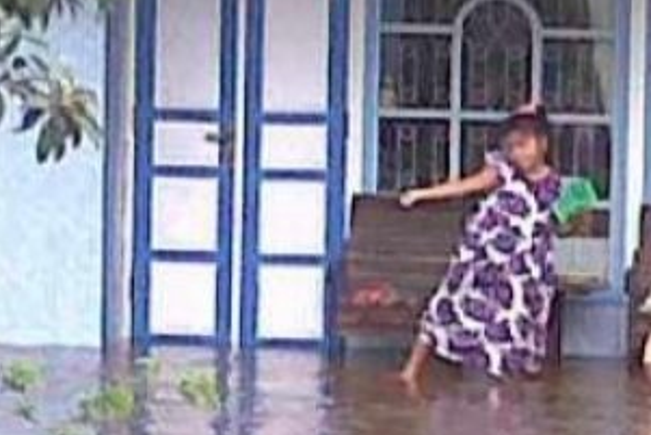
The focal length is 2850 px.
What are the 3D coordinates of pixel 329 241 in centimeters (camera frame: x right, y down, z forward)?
(2, 12, 1391)

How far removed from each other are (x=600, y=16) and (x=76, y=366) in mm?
3093

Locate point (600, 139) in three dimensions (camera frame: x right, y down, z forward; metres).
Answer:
(1.34, -0.38, 13.91)

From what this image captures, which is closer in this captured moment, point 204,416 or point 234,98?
point 204,416

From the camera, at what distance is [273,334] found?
1398 centimetres

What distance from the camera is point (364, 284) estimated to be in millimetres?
13448

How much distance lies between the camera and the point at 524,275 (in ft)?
42.3

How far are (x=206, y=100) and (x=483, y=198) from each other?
153cm

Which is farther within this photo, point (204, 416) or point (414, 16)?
point (414, 16)

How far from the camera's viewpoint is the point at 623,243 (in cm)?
1379

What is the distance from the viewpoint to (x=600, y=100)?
1390 cm

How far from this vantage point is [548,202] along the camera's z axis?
12951 mm

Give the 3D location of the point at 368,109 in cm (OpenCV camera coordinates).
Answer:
(21, -53, 1398)

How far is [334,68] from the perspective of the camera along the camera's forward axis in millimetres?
13934

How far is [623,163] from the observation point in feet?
45.4

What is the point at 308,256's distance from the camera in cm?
1396

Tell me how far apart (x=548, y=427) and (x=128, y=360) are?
8.84ft

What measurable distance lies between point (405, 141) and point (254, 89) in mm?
789

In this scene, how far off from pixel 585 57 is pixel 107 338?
2.70 m

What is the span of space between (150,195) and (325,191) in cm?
85

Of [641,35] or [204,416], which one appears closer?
[204,416]
